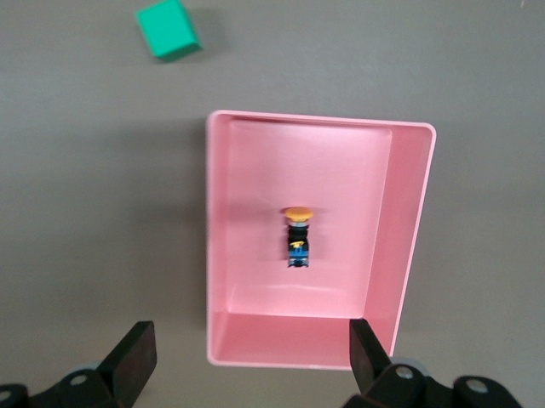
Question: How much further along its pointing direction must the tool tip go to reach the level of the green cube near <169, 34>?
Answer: Approx. 0.227 m.

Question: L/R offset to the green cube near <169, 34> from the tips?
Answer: My estimate is 0.104 m left.

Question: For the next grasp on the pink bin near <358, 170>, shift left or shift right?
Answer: Right.

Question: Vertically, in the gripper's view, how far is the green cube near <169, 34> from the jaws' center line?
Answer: It's 0.225 m up.

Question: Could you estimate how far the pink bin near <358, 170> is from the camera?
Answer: About 0.454 m.

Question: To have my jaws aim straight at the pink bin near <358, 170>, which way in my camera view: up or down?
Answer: Direction: up.

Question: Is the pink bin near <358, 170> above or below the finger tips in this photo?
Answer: In the photo, the pink bin near <358, 170> is above the finger tips.

